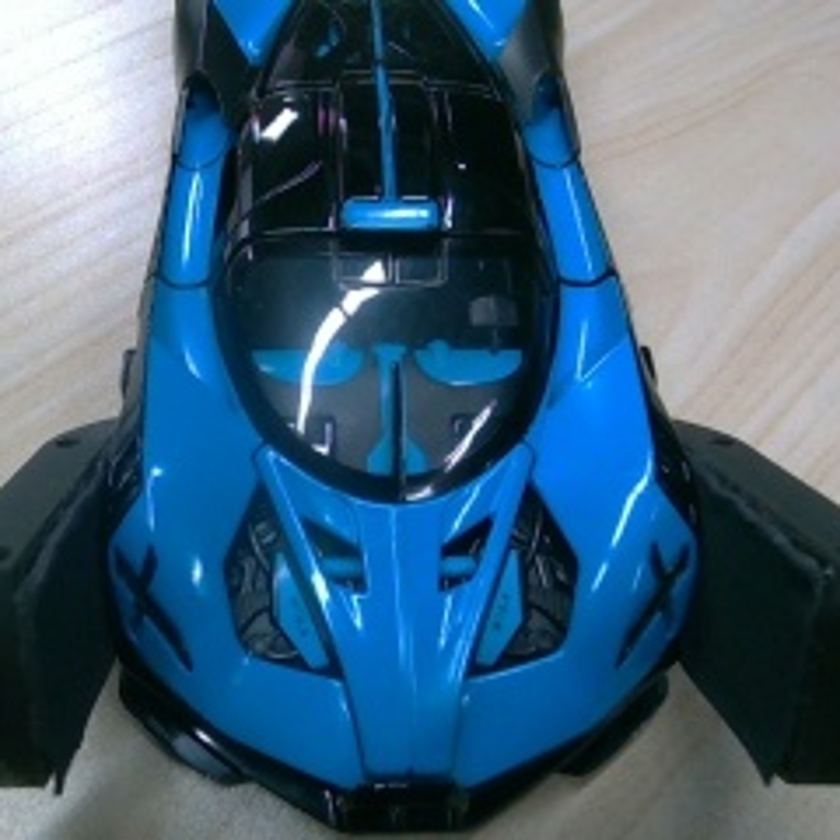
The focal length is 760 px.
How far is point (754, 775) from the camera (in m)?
0.093
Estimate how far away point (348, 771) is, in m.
0.070
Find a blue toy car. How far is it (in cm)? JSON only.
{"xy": [400, 561], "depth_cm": 7.5}
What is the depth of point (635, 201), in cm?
14.3
